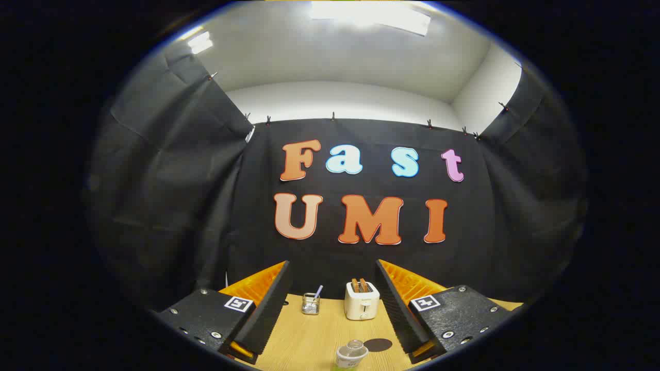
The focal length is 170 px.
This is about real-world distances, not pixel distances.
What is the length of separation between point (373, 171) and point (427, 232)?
530 mm

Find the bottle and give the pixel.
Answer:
(351,354)

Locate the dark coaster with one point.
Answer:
(378, 344)

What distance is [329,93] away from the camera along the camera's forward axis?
2.120 m

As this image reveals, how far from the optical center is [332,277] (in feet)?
2.627

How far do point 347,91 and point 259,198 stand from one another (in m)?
2.229

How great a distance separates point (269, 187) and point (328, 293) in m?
0.807

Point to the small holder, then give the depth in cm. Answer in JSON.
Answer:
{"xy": [310, 304], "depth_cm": 57.7}

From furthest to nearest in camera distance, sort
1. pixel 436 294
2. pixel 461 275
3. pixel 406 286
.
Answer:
pixel 461 275 → pixel 406 286 → pixel 436 294

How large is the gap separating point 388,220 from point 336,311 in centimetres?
60.5

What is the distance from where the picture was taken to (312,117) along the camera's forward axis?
1.309 meters

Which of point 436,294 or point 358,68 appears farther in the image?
point 358,68

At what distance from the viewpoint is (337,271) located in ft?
2.657

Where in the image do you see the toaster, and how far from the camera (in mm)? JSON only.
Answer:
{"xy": [361, 301], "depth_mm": 486}

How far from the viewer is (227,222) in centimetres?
87.7

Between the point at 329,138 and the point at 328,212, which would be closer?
the point at 328,212

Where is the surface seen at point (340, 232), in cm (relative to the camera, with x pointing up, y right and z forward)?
(-24.5, 3.3, 88.0)

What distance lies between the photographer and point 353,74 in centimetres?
205.7

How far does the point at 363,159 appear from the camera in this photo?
1.040 metres

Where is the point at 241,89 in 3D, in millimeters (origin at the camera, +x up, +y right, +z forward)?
(2280, -1792, 2291)

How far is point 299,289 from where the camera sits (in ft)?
2.583
